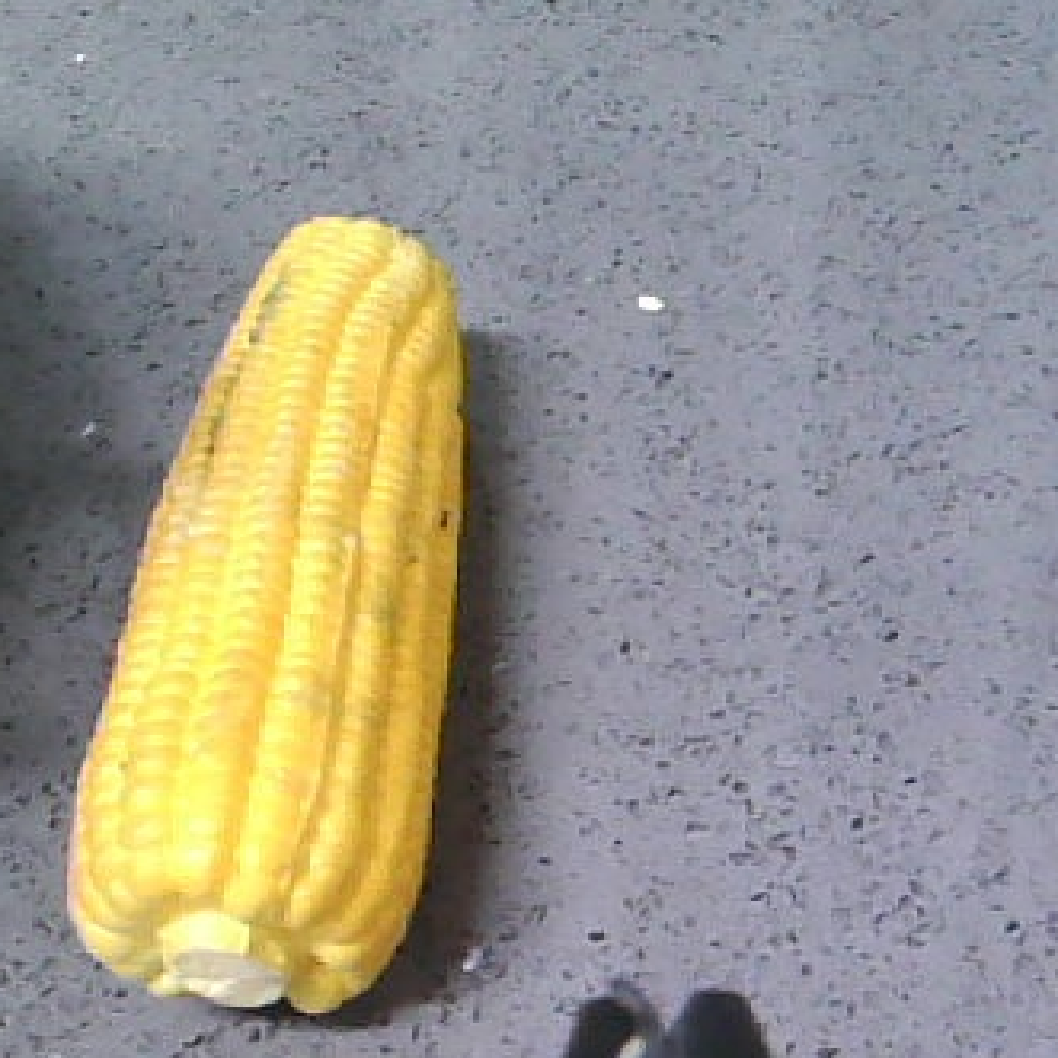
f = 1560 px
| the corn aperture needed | 49 mm |
